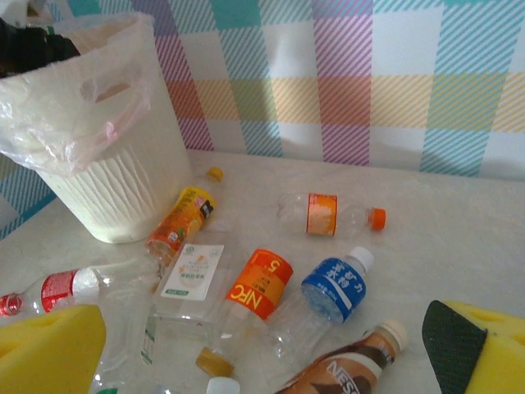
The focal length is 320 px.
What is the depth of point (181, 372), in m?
0.370
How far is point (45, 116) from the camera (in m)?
0.374
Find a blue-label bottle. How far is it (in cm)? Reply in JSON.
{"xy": [332, 287], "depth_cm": 34.7}
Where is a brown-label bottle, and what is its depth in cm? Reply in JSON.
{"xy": [349, 370], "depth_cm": 28.8}
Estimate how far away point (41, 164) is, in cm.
41.5
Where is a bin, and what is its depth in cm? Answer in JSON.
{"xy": [107, 181], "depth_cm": 46.8}
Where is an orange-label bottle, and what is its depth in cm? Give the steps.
Position in the image: (261, 286)
Endpoints: (247, 307), (276, 255)
Size in the image = sqrt((276 - 247)^2 + (307 - 255)^2) = 60 px
True size ≈ 7.1 cm
Depth = focal length * true size / size in the image = 320 * 7.1 / 60 = 37.9 cm
